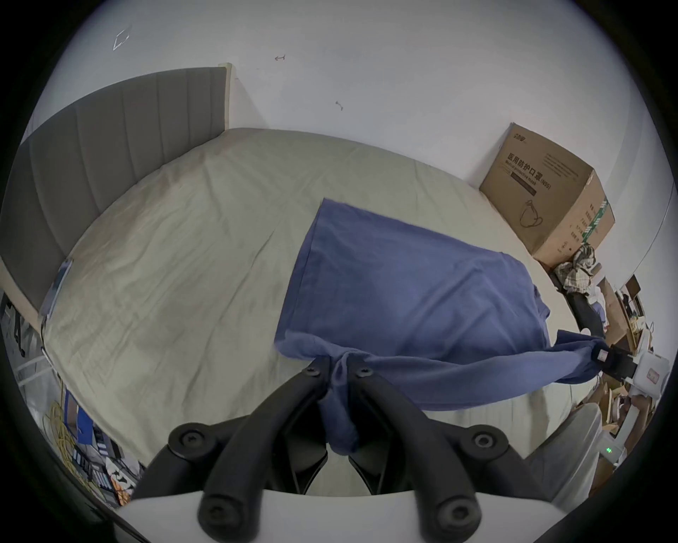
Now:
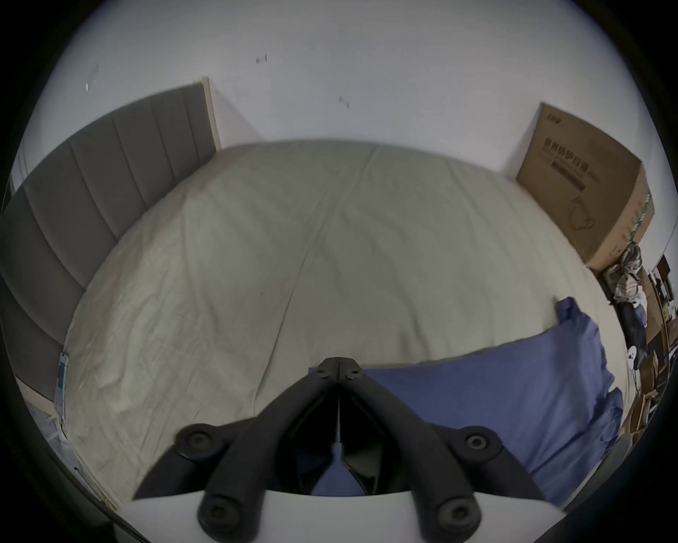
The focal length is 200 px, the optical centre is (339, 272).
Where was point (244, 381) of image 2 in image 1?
[250, 247]
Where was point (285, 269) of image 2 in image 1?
[284, 200]
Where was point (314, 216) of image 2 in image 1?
[306, 178]
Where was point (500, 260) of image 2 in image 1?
[436, 222]
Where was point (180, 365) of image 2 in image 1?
[202, 241]
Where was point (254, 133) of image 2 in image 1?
[260, 120]
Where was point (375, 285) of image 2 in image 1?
[340, 214]
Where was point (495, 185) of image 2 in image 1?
[454, 186]
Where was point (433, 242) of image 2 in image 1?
[384, 202]
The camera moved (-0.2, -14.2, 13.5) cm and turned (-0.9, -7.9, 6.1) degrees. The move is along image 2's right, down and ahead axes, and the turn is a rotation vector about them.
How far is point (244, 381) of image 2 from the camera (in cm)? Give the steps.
In image 1: (250, 247)
Lens distortion: too large to triangulate
Depth by eye ≈ 17.1 cm
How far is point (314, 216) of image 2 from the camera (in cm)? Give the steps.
In image 1: (306, 178)
Lens distortion: too large to triangulate
Depth by eye ≈ 34.2 cm
